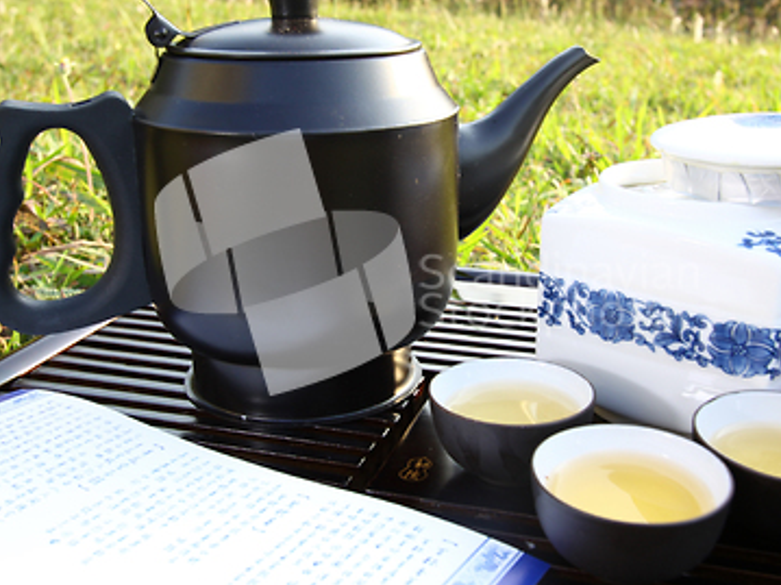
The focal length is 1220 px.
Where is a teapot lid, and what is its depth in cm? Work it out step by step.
Pixel: (288, 25)
Edges: (149, 31), (416, 42)
Apparent span = sqrt((416 - 149)^2 + (42 - 31)^2) = 267 px
True span ≈ 9.5 cm
Depth = focal length * true span / apparent span = 1220 * 9.5 / 267 = 43.4 cm
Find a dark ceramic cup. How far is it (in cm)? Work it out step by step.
Pixel: (627, 536)
Edges: (534, 488), (725, 523)
Apparent span = sqrt((725 - 534)^2 + (523 - 488)^2) = 194 px
True span ≈ 5.5 cm
Depth = focal length * true span / apparent span = 1220 * 5.5 / 194 = 34.6 cm
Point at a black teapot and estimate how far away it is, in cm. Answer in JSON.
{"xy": [279, 203], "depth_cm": 41.1}
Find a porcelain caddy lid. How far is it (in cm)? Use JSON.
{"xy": [775, 157], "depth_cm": 41.3}
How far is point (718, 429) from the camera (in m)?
0.40
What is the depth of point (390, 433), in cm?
44.3
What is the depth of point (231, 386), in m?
0.46
